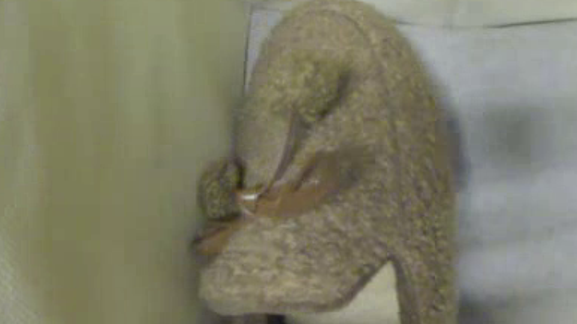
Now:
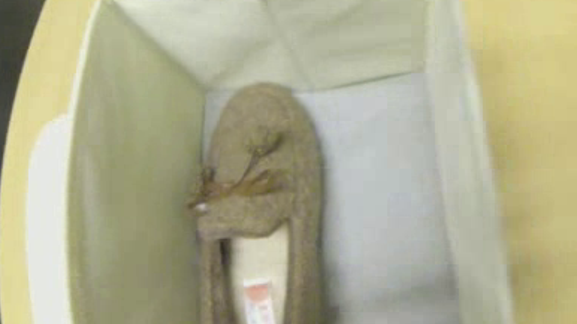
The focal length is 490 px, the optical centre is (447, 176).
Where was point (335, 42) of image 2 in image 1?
out of view
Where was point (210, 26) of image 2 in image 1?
out of view
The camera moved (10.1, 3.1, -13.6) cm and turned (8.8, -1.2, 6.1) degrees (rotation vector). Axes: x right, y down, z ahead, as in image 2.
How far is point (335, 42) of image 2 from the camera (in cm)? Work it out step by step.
Same point in image 1: out of view, so can't triangulate
Depth by eye ≈ 29.3 cm
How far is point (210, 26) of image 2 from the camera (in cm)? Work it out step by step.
Same point in image 1: out of view, so can't triangulate
Depth by eye ≈ 24.9 cm
